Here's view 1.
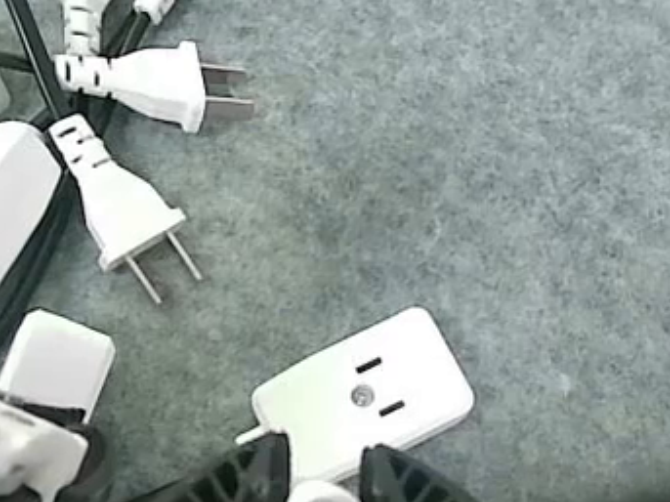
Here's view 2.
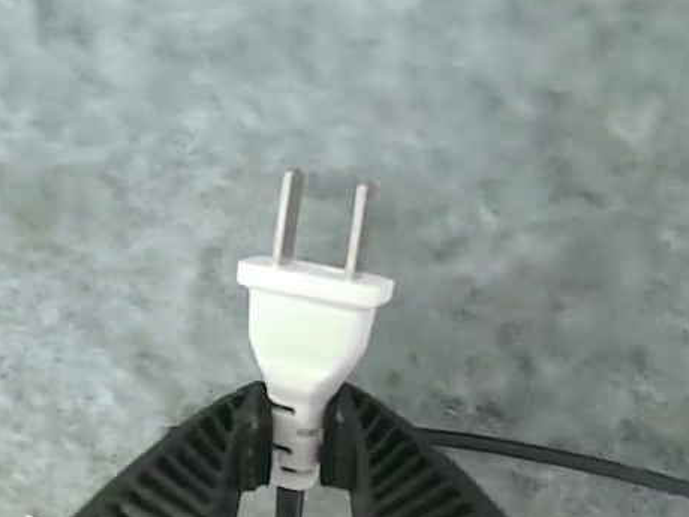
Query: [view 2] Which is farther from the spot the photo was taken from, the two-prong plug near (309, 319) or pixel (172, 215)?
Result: I'd go with pixel (172, 215).
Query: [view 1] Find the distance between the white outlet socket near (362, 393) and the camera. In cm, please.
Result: The depth is 21.6 cm.
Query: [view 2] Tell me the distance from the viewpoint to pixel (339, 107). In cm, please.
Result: Estimated at 13.8 cm.
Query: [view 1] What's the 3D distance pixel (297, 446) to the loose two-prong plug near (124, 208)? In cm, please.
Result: That's roughly 7.7 cm.
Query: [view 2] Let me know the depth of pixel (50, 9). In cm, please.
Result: Somewhere near 13.5 cm.
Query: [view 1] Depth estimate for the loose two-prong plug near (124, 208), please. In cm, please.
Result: About 23.2 cm from the camera.
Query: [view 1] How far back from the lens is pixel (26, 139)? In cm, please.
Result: Roughly 22.4 cm.
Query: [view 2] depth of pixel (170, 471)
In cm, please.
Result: It's roughly 10.0 cm from the lens.
